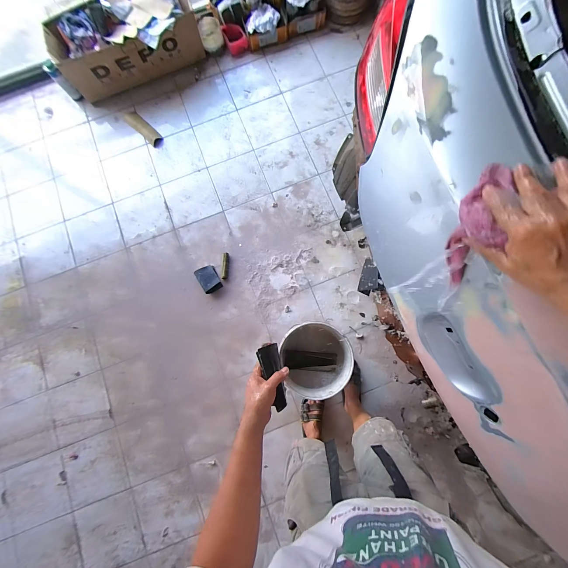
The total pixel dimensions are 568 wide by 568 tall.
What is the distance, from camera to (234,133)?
1567 millimetres

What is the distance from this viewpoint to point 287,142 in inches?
60.58

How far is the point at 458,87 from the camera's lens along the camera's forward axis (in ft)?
1.309

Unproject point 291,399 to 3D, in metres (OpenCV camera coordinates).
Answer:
(0.039, 0.590, 1.311)

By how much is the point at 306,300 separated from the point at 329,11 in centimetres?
179.2

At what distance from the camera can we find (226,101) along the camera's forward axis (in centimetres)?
162.4

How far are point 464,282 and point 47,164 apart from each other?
2.297m

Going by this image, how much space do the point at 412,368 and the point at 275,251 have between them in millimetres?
869

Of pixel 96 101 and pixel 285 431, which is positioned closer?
pixel 285 431

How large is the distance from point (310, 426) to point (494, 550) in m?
0.872

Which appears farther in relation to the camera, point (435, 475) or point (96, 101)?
point (96, 101)

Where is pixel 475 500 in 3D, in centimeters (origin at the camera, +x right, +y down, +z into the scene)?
(84.8, 96.3, 114.1)

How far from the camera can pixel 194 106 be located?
5.382 feet

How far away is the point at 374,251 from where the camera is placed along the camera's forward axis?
2.161 feet

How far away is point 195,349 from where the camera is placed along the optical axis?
1361mm

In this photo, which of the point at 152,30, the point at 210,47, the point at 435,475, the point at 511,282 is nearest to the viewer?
the point at 511,282

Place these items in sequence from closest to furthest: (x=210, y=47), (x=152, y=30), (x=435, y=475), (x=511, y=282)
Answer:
(x=511, y=282)
(x=435, y=475)
(x=152, y=30)
(x=210, y=47)

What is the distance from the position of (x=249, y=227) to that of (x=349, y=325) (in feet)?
2.531

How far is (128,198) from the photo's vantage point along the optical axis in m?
1.536

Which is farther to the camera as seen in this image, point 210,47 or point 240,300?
point 210,47

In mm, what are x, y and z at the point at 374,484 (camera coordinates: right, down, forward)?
(210, 466, 597)

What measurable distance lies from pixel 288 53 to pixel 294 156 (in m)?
0.704

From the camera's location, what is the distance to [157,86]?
1650mm
